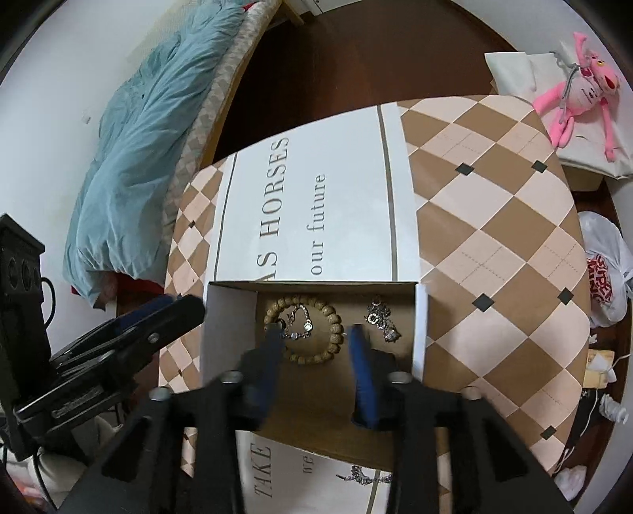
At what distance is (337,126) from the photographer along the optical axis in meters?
0.258

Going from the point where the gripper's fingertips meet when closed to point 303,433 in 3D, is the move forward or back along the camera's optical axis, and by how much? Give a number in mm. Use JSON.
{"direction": "forward", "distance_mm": 29}

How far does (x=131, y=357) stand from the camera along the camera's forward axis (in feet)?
0.274

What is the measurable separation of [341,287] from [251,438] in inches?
8.83

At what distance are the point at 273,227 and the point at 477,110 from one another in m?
0.272

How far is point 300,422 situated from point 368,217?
193mm

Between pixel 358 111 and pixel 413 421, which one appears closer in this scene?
pixel 413 421

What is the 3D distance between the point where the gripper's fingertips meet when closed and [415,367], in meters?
0.056

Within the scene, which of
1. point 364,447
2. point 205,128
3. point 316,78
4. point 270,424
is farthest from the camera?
point 316,78

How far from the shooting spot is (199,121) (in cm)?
48.9

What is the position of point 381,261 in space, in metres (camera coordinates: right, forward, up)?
(0.058, 0.206, 0.007)

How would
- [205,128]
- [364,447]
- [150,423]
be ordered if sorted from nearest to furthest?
[150,423] < [364,447] < [205,128]

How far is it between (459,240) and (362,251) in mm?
87

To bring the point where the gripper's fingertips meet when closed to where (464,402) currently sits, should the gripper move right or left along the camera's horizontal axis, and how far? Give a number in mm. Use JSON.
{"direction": "right", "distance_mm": 49}

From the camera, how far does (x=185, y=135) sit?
46.5cm

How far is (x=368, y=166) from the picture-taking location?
0.749ft

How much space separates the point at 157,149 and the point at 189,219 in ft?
0.696

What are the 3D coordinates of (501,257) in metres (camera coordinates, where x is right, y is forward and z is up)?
(0.151, 0.155, 0.010)

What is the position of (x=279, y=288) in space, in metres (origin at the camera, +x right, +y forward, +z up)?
(-0.030, 0.204, -0.016)

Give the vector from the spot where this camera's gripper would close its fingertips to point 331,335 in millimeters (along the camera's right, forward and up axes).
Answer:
(14, 78, -21)

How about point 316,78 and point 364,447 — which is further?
point 316,78

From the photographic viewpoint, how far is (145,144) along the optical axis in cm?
37.3

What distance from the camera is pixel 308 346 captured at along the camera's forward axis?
0.728 feet

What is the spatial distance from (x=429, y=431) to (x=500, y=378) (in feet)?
0.491

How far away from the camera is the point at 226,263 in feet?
0.983

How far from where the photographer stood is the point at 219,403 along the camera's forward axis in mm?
65

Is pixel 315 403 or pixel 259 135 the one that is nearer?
pixel 315 403
